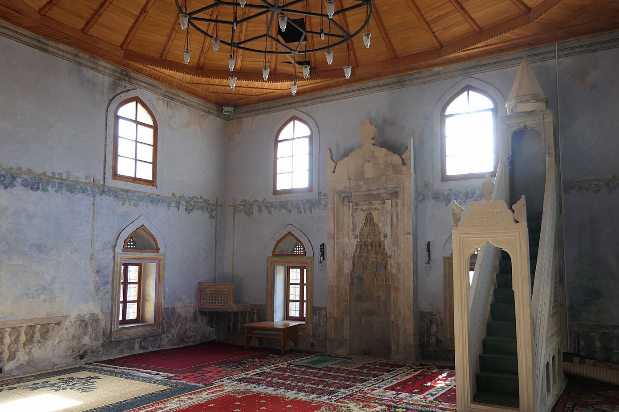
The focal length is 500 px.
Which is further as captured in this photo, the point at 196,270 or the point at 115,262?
the point at 196,270

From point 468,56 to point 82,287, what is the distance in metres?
7.31

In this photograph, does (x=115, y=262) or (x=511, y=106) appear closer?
(x=511, y=106)

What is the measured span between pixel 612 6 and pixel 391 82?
3586mm

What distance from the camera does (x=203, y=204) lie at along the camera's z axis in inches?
409

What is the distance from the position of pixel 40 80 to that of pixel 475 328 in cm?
709

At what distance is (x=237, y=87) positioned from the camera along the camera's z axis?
391 inches

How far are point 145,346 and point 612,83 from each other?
8.69 metres

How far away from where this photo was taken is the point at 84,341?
7862 mm

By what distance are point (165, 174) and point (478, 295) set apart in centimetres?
643

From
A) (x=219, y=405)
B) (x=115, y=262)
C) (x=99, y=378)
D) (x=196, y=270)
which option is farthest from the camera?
(x=196, y=270)

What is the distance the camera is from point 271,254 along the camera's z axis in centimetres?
1005

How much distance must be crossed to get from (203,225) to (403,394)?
582cm

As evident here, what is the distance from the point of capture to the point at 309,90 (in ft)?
32.5

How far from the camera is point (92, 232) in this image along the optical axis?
813 centimetres

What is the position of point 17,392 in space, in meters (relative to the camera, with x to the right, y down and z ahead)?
(-3.51, 2.25, 6.01)

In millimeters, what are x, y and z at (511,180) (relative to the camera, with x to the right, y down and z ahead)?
(2975, -373, 7281)

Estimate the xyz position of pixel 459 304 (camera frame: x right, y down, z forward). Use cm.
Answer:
(150, 99, 494)

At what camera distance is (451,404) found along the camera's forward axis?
17.9ft

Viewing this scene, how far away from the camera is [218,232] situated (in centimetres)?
1064

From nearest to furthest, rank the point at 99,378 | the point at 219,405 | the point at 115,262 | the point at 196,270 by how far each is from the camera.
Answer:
the point at 219,405
the point at 99,378
the point at 115,262
the point at 196,270

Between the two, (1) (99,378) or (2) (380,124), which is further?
(2) (380,124)

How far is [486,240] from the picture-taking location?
490cm
